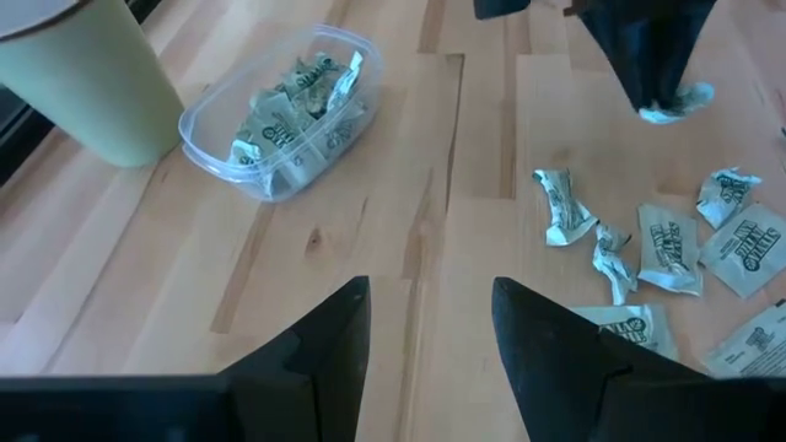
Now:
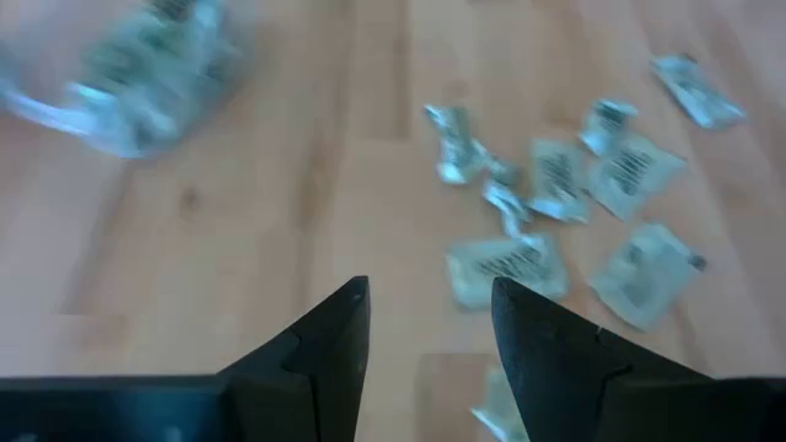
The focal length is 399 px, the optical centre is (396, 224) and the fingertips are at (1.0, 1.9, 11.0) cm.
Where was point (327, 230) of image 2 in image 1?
[434, 281]
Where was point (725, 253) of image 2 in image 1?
out of view
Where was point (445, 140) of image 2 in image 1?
[550, 204]
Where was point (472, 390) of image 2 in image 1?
out of view
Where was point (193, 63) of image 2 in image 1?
[326, 123]
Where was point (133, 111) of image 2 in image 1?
[274, 163]
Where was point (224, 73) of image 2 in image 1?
[351, 132]
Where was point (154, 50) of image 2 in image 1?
[297, 113]
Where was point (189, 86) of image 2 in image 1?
[321, 142]
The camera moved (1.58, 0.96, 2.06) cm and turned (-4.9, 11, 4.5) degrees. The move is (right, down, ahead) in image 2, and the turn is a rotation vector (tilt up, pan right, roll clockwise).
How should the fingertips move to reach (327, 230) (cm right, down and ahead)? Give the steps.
Match in image 1: (434, 281)
Lens distortion: small
With the camera's turn undone = (434, 281) rotated by (4.9, -11, -4.5) degrees = (360, 246)
Parallax in x = 360 - 327 = 33 px
Pixels from centre = 360 - 396 = -36 px
Depth = (focal length * move right - pixels from centre * move ahead) / parallax = (399 * 1.58 - (-36) * 2.06) / 33 = (630.42 - (-74.16)) / 33 = 704.58 / 33 = 21.4 cm
Right of the camera = (x - centre x) * depth / focal length = (327 - 396) * 21.4 / 399 = -3.7 cm
Down from the camera = (y - centre y) * depth / focal length = (230 - 224) * 21.4 / 399 = 0.3 cm
Offset = (right, down, depth) - fingertips = (-3.7, 0.3, 21.4) - (1.0, 1.9, 11.0) = (-4.7, -1.6, 10.4) cm
Would the fingertips close on that exact spot? no
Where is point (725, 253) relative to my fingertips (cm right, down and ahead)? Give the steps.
Match in image 1: out of view, so can't triangulate
Estimated depth ~ 21.3 cm
Right of the camera ~ 17.8 cm
Down from the camera ~ 1.6 cm
Offset = (right, down, depth) - fingertips = (17.8, 1.6, 21.3) - (1.0, 1.9, 11.0) = (16.8, -0.3, 10.3) cm
Would the fingertips close on that exact spot? no
